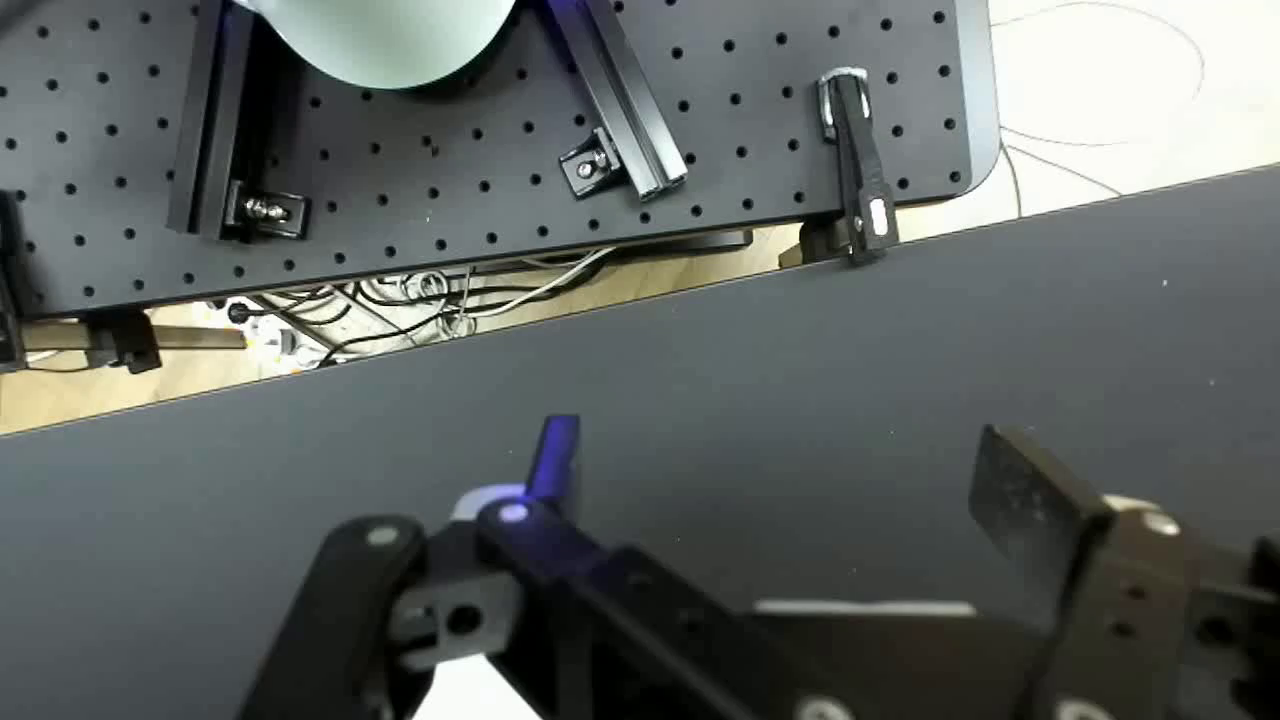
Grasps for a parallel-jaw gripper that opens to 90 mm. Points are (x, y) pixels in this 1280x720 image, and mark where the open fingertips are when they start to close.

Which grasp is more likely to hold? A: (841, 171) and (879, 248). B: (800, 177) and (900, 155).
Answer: B

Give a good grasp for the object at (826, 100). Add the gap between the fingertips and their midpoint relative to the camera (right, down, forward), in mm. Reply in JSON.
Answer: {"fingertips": [[815, 173], [886, 160]], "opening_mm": 41, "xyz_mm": [120, -114, 425]}

